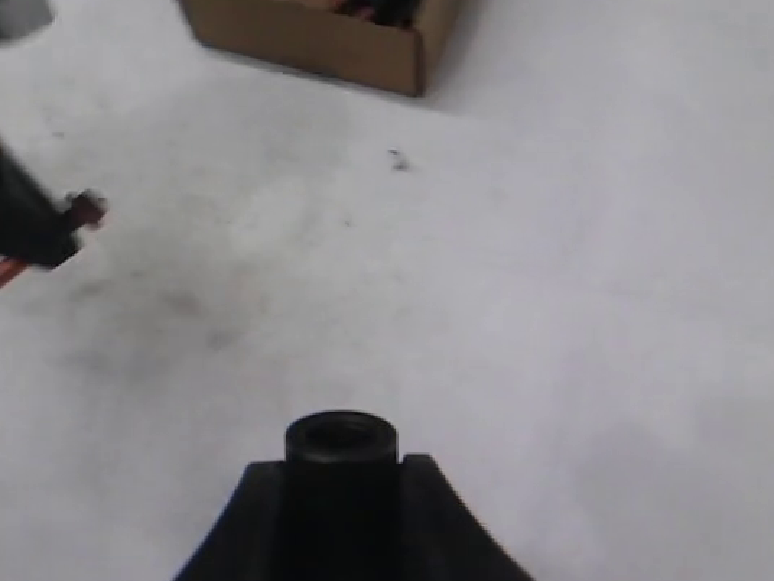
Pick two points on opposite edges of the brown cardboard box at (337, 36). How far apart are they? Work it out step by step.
Actual span ≈ 14.2 cm
Opposite edges: (197, 36), (448, 36)
Span in pixels = 448 - 197 = 251 px
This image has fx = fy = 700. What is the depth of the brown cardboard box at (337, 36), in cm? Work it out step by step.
Depth = focal length × actual span / span in pixels = 700 × 14.2 / 251 = 39.6 cm
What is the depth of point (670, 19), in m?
0.402
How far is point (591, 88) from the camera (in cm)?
38.8
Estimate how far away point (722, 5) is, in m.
0.404
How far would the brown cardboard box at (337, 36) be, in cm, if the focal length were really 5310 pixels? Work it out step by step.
Depth = focal length × actual span / span in pixels = 5310 × 14.2 / 251 = 300.4 cm
